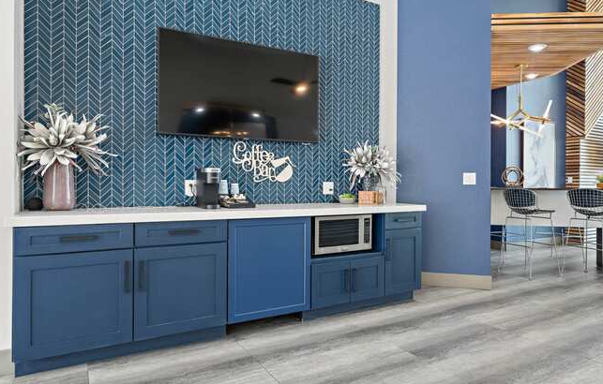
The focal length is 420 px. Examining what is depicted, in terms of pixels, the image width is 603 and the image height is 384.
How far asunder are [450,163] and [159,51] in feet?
9.50

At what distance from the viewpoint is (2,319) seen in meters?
2.28

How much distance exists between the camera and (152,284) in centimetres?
255

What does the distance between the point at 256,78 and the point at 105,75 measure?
1134mm

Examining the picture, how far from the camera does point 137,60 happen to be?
10.1 ft

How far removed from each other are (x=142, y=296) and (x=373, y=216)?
194 centimetres

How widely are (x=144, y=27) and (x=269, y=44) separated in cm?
103

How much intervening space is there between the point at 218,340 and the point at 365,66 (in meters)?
2.85

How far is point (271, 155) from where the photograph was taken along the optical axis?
3630 mm

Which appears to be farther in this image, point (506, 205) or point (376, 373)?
point (506, 205)

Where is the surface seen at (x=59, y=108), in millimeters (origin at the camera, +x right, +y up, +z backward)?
(-1596, 554, -2755)

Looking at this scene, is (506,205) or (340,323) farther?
(506,205)

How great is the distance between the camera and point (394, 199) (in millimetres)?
4267

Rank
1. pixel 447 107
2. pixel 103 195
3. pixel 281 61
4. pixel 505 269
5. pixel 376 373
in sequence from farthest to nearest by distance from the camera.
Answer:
pixel 505 269, pixel 447 107, pixel 281 61, pixel 103 195, pixel 376 373

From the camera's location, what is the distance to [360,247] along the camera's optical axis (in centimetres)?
345

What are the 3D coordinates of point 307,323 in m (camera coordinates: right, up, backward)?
(0.04, -0.99, -3.14)

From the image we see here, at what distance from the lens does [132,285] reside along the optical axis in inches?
98.0

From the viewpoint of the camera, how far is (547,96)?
7638 millimetres

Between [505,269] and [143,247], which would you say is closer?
[143,247]

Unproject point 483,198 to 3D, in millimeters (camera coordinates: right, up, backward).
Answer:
(1812, -61, -4166)

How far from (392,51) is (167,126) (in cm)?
246

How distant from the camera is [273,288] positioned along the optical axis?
2994mm

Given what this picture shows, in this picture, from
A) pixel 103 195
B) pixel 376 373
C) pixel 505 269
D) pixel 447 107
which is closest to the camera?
pixel 376 373
